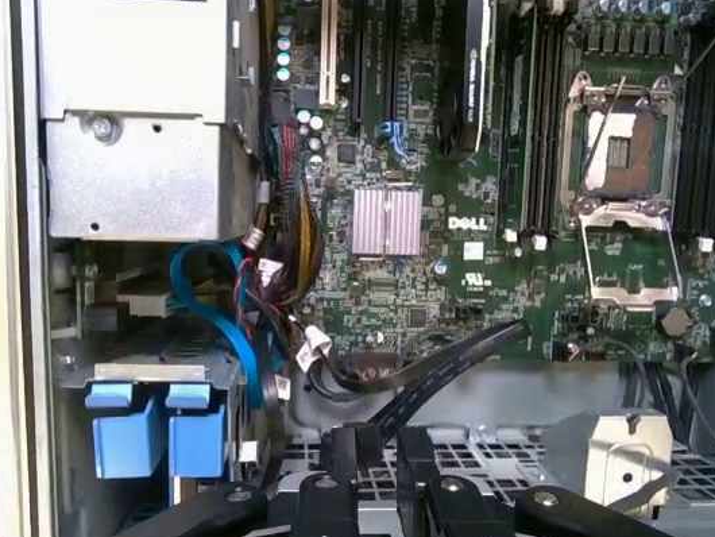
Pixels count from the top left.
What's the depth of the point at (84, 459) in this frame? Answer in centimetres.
approx. 23.3 centimetres
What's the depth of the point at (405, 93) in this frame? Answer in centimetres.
approx. 34.2 centimetres
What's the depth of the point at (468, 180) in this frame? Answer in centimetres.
approx. 35.2 centimetres
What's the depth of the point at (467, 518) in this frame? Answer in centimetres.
approx. 9.9 centimetres
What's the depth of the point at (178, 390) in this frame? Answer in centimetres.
approx. 20.8 centimetres
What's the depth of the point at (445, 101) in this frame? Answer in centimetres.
approx. 30.7 centimetres
